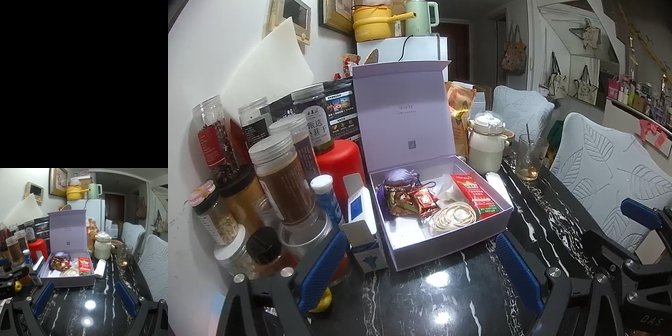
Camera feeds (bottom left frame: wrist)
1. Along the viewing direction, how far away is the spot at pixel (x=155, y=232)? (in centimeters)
approx. 141.8 cm
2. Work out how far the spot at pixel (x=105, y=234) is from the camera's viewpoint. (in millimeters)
approx. 444 mm
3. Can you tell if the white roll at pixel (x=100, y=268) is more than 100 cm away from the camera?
no
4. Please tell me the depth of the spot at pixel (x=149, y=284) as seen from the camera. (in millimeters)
approx. 326 mm
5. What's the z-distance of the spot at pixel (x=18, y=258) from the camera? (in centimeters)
approx. 27.6 cm
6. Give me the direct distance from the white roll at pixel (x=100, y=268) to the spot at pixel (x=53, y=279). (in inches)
approx. 8.8 in
